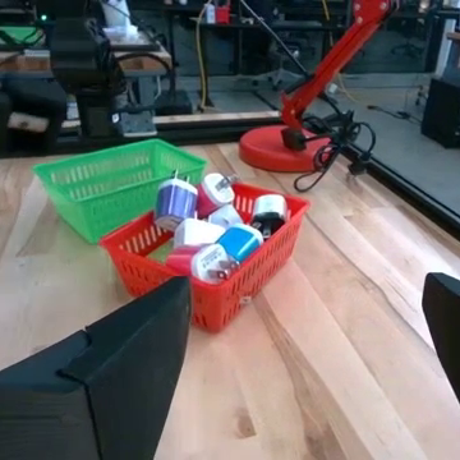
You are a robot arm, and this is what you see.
The distance from the fingertips to the green bin near 83,176 is 43.6 cm.
